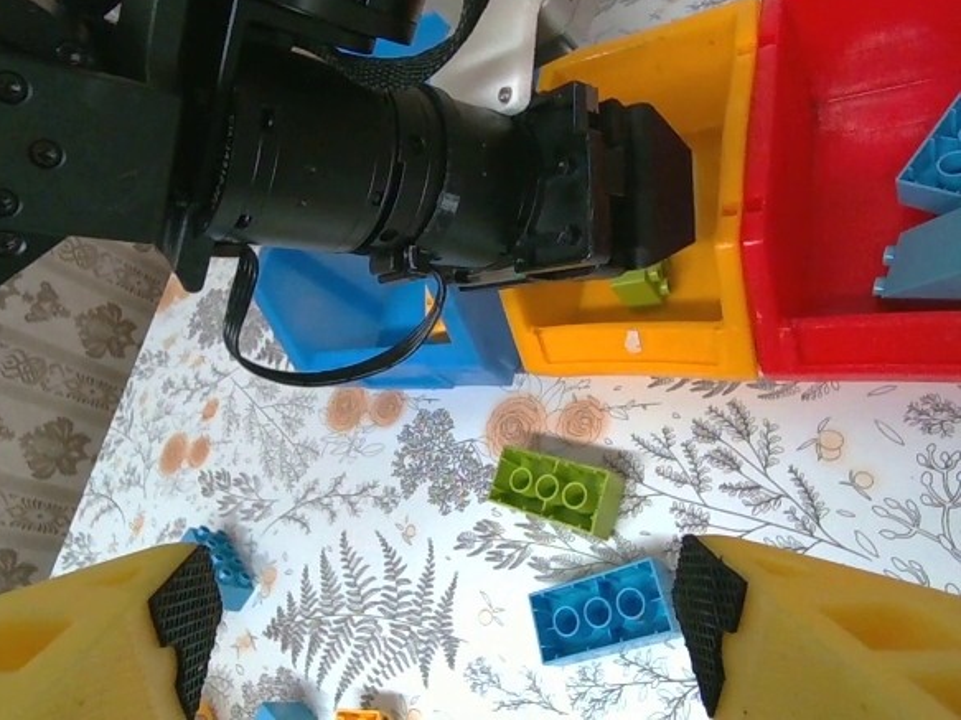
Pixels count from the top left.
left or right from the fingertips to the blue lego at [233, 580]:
left
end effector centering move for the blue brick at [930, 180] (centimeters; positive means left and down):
(-22.1, -0.9)
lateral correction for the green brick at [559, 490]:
right
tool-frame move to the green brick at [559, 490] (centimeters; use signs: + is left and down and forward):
(-6.1, 14.1, 18.8)
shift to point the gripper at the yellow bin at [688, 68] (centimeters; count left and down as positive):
(-13.5, -5.1)
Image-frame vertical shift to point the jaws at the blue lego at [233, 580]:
down
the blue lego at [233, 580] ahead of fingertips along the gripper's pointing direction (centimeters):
25.9
